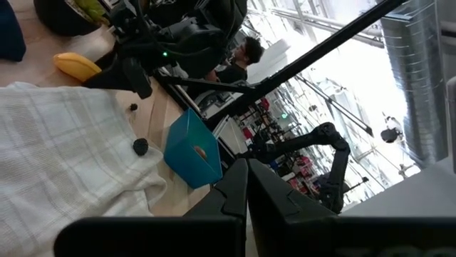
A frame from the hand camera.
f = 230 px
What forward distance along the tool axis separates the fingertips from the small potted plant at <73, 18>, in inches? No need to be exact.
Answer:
13 in
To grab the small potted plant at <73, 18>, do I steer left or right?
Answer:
Left
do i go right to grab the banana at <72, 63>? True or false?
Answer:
False
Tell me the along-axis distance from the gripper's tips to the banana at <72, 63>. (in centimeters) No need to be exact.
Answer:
27 cm
